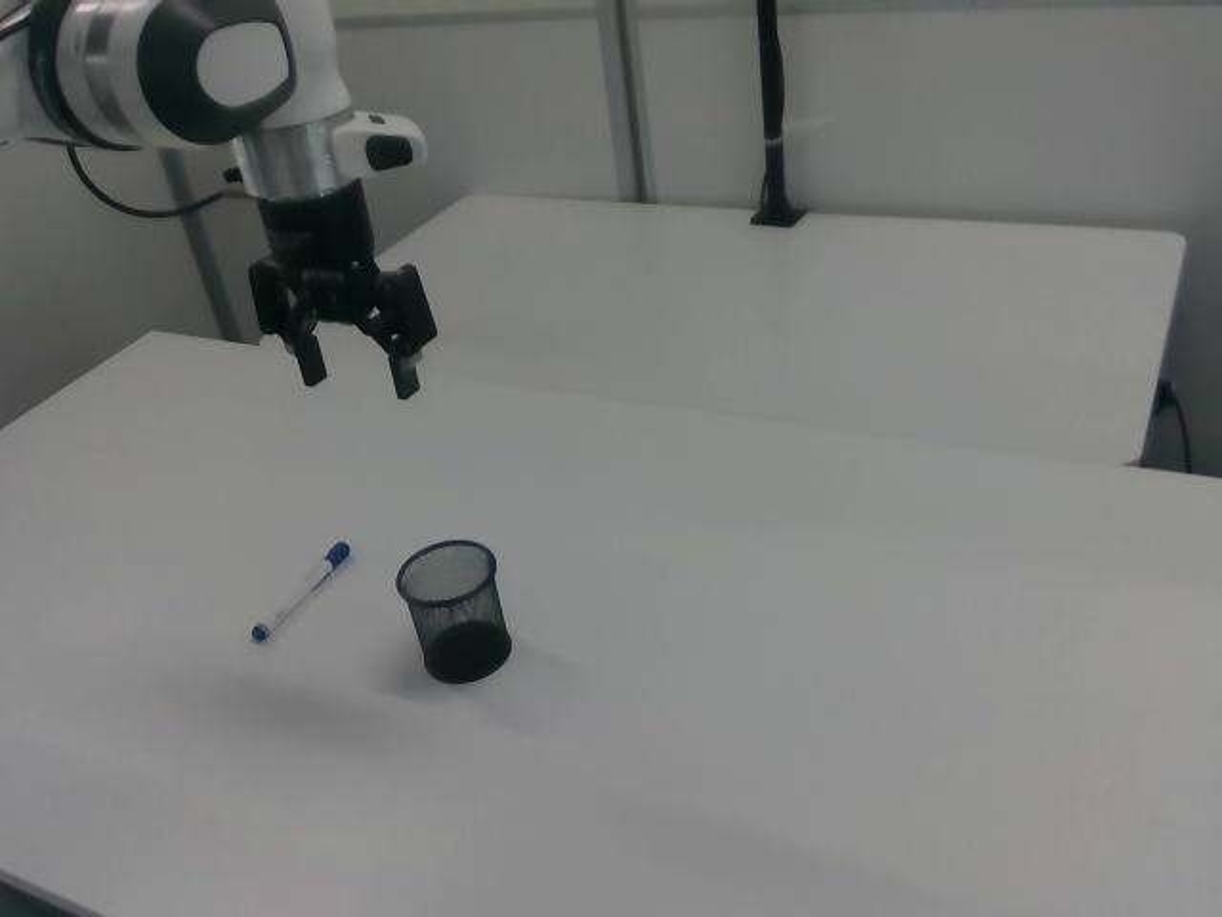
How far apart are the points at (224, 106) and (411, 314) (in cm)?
20.5
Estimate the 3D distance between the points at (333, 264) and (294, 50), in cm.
14.8
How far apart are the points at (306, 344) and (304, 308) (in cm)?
4.9
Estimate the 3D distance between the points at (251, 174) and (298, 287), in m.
0.105
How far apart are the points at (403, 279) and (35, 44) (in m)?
0.270
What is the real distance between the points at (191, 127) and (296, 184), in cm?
10.5
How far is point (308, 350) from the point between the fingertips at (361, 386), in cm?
5.2
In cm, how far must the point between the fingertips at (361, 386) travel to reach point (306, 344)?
5.5
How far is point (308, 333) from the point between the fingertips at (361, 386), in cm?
6.0
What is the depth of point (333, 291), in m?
0.851
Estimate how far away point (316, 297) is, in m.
0.870
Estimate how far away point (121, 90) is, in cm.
67.9
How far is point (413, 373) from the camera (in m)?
0.883
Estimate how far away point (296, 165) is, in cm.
78.4
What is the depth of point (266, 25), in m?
0.710
